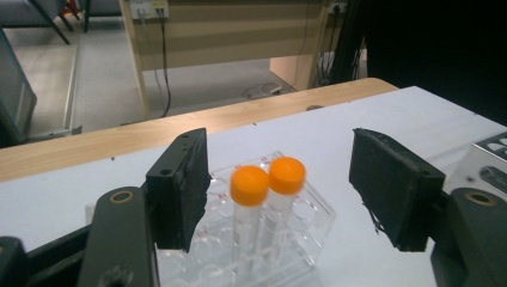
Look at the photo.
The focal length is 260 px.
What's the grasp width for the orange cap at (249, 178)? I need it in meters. I'd estimate 0.019 meters.
